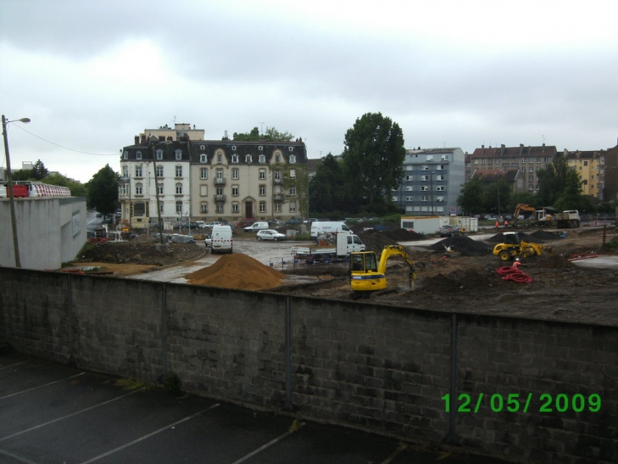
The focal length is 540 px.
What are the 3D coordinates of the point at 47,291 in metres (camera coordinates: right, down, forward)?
(-7.17, 1.63, 14.71)

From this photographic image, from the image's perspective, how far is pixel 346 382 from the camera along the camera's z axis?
9.43 meters

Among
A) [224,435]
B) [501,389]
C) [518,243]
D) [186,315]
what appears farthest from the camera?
[518,243]

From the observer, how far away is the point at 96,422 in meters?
10.7

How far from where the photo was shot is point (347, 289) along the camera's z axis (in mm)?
28236

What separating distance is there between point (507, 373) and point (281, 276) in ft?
85.1

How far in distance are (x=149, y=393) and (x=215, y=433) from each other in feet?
9.62

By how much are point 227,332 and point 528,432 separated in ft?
19.5

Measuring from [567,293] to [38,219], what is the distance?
89.6 feet

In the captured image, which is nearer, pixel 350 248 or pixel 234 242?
pixel 350 248

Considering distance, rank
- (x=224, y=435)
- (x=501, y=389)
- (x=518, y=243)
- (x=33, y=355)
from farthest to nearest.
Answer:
(x=518, y=243), (x=33, y=355), (x=224, y=435), (x=501, y=389)

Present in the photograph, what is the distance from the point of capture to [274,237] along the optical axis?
60.7m

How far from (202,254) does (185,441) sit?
38.4 metres

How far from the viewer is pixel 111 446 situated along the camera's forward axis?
9614 mm

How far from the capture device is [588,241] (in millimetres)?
52428

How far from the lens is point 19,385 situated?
43.6 feet

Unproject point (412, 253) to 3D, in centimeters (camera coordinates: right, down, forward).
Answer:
(883, 182, 4588)

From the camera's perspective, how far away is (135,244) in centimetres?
4852

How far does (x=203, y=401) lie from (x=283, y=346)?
252cm

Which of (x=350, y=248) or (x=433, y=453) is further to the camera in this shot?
(x=350, y=248)

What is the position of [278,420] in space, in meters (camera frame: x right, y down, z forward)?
(-0.58, 3.55, 10.12)

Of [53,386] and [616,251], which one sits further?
[616,251]

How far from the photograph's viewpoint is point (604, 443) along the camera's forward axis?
280 inches
